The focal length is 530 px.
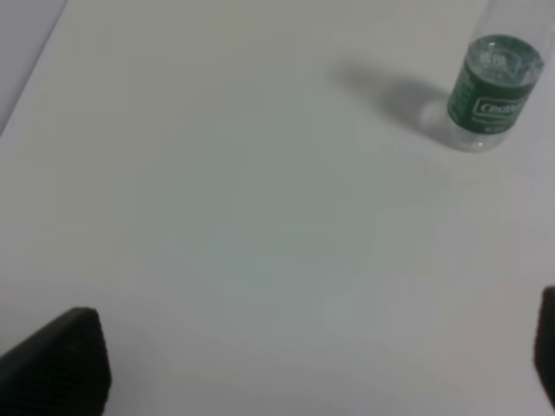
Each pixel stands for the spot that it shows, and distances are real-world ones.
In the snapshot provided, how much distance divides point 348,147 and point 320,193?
0.176 ft

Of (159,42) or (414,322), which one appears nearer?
(414,322)

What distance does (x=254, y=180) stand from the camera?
401mm

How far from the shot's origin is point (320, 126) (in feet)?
1.434

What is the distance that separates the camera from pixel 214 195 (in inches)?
15.41

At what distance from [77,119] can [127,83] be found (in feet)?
0.186

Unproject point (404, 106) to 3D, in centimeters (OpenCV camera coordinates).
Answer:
(10.9, -8.4, 45.2)

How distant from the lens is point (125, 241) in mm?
365

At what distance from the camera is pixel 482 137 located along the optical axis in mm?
406

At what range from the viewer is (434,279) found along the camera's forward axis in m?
0.347

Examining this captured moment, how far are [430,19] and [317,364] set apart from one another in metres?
0.378

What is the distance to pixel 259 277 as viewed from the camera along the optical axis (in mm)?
347

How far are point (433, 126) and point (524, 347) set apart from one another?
19.2cm

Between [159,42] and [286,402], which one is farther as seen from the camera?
[159,42]

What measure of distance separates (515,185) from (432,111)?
94mm

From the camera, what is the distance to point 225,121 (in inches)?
17.34

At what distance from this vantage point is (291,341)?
31.9 cm

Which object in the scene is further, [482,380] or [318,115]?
[318,115]

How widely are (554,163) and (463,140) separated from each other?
0.072 metres

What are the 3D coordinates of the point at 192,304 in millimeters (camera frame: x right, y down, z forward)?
(-53, 63, 335)

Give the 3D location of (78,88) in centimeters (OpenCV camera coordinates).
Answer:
(-17.3, -10.1, 46.4)
